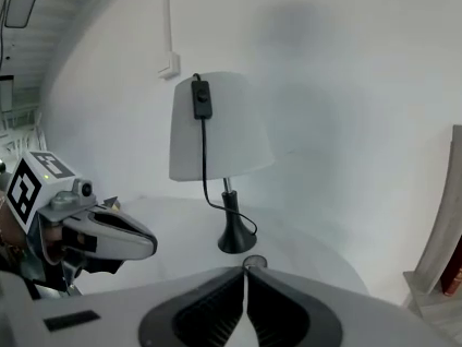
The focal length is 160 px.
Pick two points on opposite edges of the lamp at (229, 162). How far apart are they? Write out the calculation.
Real span ≈ 16.6 cm
Edges: (170, 160), (269, 164)
Span in pixels = √((269 − 170)² + (164 − 160)²) = 99 px
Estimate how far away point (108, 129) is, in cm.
81.5
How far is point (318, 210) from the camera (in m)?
0.558
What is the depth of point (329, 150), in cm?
48.3
